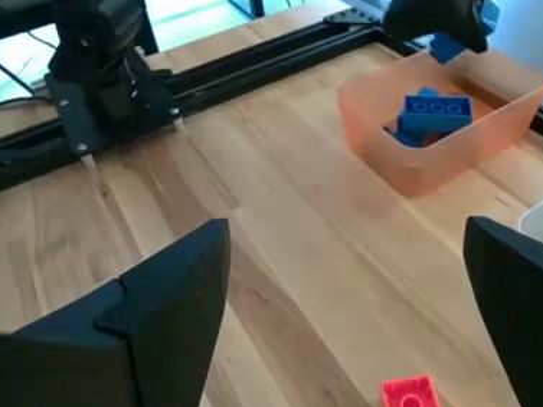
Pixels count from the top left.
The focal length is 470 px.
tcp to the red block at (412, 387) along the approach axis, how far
Roughly 0.126 meters.
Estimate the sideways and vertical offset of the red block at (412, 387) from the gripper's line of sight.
Right 0.055 meters, down 0.183 meters.
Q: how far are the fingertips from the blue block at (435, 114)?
Roughly 0.366 meters.
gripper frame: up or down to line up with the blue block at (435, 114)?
Down.
